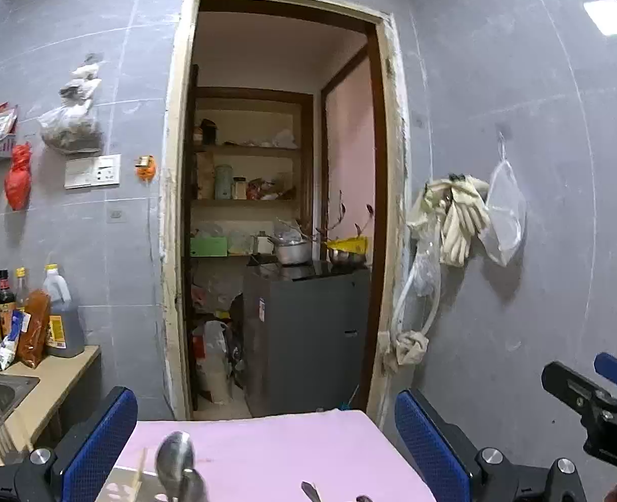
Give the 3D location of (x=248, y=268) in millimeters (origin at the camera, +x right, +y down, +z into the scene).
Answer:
(-324, 94, 1655)

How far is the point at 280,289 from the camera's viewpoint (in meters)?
1.254

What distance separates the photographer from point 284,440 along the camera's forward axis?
0.437 meters

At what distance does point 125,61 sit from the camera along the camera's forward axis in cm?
68.7

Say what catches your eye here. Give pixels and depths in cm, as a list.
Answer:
- bag (507, 215): 62.2 cm
- open doorway (281, 212): 226.1 cm
- chopstick (135, 485): 18.1 cm
- pink table (271, 455): 39.7 cm
- grey cabinet (307, 333): 131.5 cm

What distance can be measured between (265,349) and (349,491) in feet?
3.323

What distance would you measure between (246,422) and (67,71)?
108.8 centimetres

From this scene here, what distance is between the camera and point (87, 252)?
2.291 feet

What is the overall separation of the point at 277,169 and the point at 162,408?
1820 millimetres

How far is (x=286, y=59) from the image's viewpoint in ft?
6.451

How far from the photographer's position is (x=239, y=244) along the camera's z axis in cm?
209.5

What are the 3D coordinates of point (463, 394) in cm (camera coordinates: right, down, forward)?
(49.0, 40.8, 79.0)

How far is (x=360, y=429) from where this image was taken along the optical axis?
0.485 m

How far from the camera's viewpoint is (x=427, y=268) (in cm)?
86.1

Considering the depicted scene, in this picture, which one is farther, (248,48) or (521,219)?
(248,48)

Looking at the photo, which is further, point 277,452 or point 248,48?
point 248,48

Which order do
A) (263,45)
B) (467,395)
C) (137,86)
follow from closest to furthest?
(137,86), (467,395), (263,45)

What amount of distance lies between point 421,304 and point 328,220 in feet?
3.724
